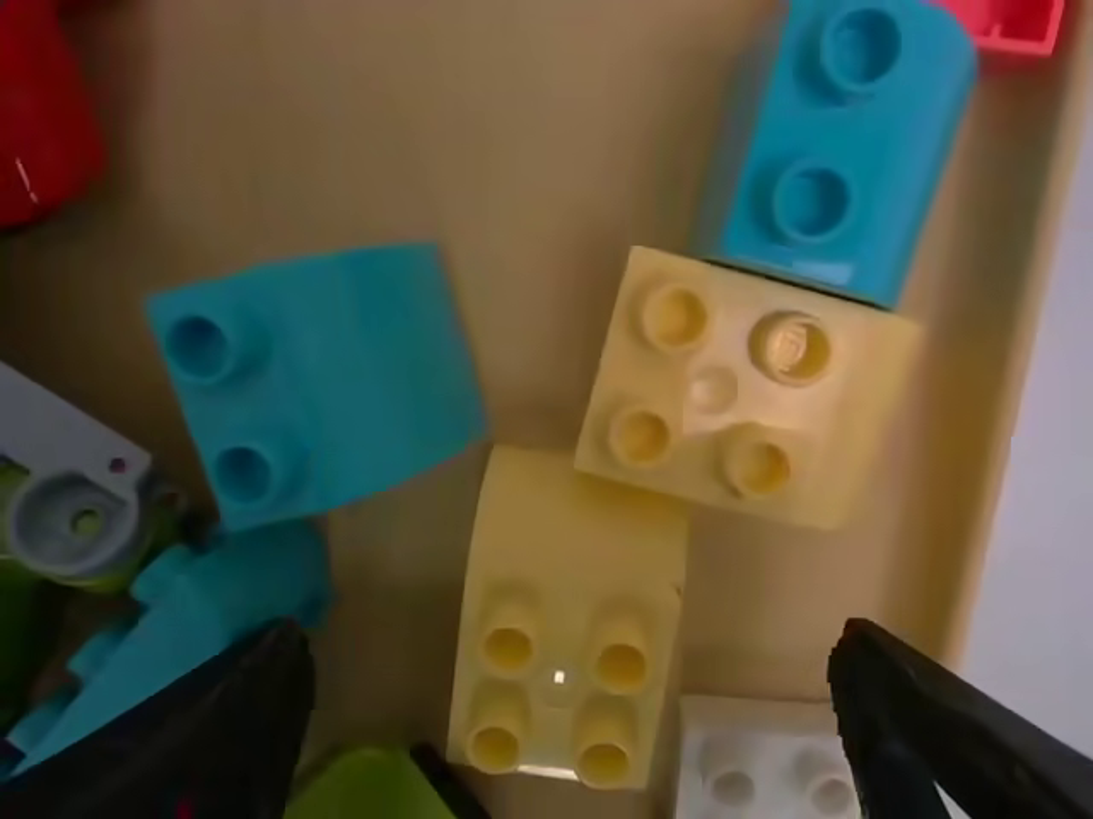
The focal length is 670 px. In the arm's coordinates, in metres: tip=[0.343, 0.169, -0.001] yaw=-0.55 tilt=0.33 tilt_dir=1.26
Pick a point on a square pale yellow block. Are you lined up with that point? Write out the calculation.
Square pale yellow block: pixel (726, 384)
Going straight down, the gripper lands at: (567, 639)
Error right in the picture: about 0.022 m
Error up in the picture: about 0.038 m
Picture right, in the arm's axes = (cos(yaw), sin(yaw)) = (cos(-0.55), sin(-0.55)) = (0.853, -0.523)
Picture up, in the arm's axes = (-sin(yaw), cos(yaw)) = (0.523, 0.853)
Move = error right * picture right + error up * picture up = 0.022 * (0.853, -0.523) + 0.038 * (0.523, 0.853) = (0.039, 0.021) m
Target = tip + move = (0.343, 0.169) + (0.039, 0.021) = (0.382, 0.190) m
Distance to move = sqrt(0.039^2 + 0.021^2) = 0.044 m
Lined up (within 0.02 m)? 0.044 >= 0.02, so no
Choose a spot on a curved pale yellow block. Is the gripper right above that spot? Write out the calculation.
Curved pale yellow block: pixel (572, 616)
Going straight down, the gripper lands at: (567, 639)
Error right in the picture: about 0.001 m
Error up in the picture: about 0.003 m
Picture right, in the arm's axes = (cos(yaw), sin(yaw)) = (cos(-0.55), sin(-0.55)) = (0.853, -0.523)
Picture up, in the arm's axes = (-sin(yaw), cos(yaw)) = (0.523, 0.853)
Move = error right * picture right + error up * picture up = 0.001 * (0.853, -0.523) + 0.003 * (0.523, 0.853) = (0.002, 0.002) m
Target = tip + move = (0.343, 0.169) + (0.002, 0.002) = (0.345, 0.171) m
Distance to move = sqrt(0.002^2 + 0.002^2) = 0.003 m
Lined up (within 0.02 m)? 0.003 < 0.02, so yes
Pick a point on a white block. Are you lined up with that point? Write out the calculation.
White block: pixel (760, 758)
Going straight down, the gripper lands at: (567, 639)
Error right in the picture: about 0.031 m
Error up in the picture: about -0.026 m
Picture right, in the arm's axes = (cos(yaw), sin(yaw)) = (cos(-0.55), sin(-0.55)) = (0.853, -0.523)
Picture up, in the arm's axes = (-sin(yaw), cos(yaw)) = (0.523, 0.853)
Move = error right * picture right + error up * picture up = 0.031 * (0.853, -0.523) + (-0.026) * (0.523, 0.853) = (0.013, -0.038) m
Target = tip + move = (0.343, 0.169) + (0.013, -0.038) = (0.356, 0.131) m
Distance to move = sqrt(0.013^2 + (-0.038)^2) = 0.040 m
Lined up (within 0.02 m)? 0.040 >= 0.02, so no
